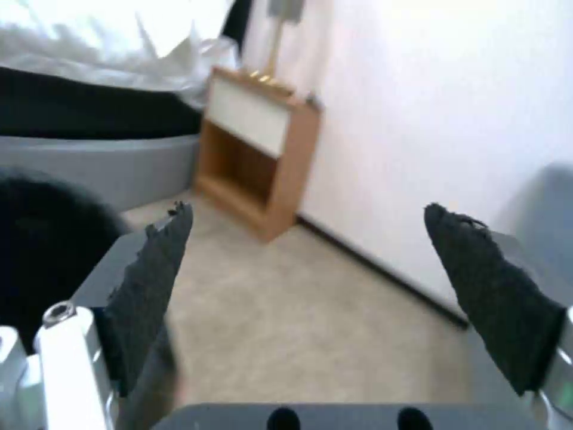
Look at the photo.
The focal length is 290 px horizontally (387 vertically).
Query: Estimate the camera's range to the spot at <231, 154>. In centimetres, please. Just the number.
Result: 145.4
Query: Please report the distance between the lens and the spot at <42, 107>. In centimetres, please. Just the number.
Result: 75.7
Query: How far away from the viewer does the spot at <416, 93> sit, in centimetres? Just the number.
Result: 114.4
